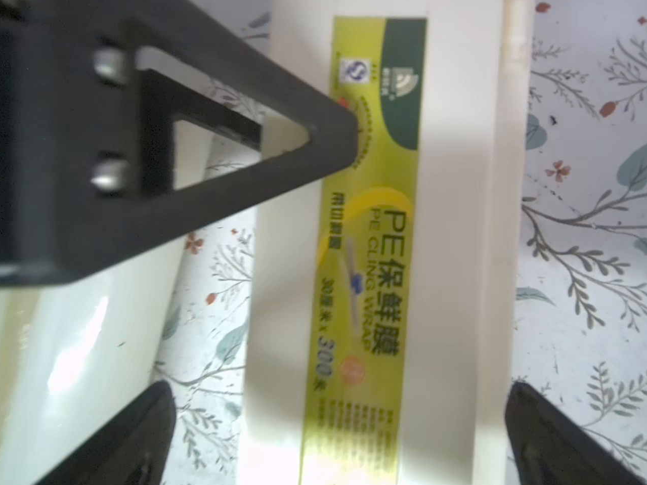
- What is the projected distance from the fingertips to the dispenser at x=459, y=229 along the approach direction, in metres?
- 0.03 metres.
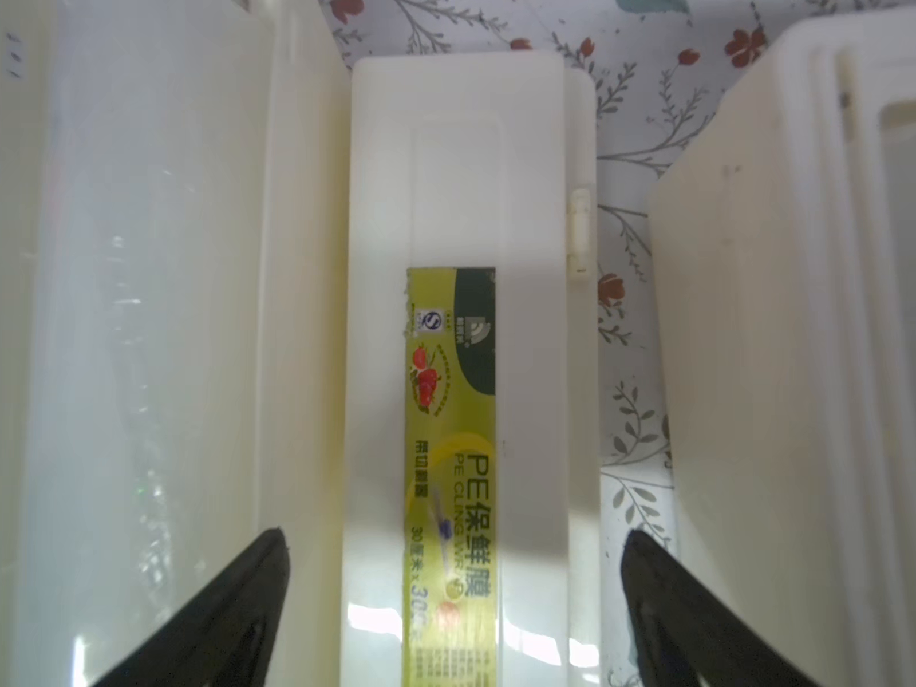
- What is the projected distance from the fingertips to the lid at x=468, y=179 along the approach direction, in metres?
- 0.08 metres.
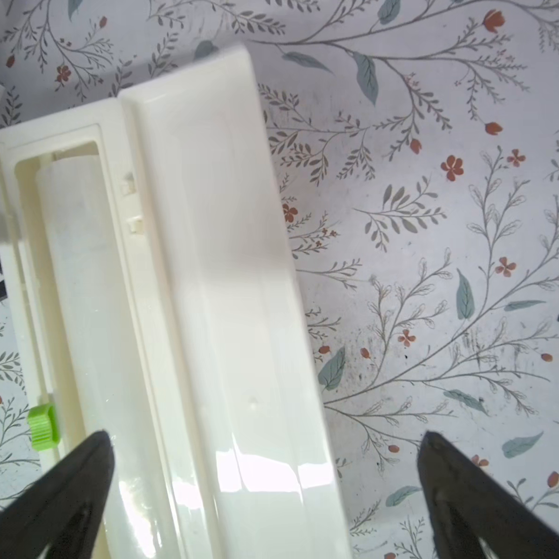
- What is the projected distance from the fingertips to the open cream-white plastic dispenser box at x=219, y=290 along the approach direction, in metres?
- 0.09 metres.
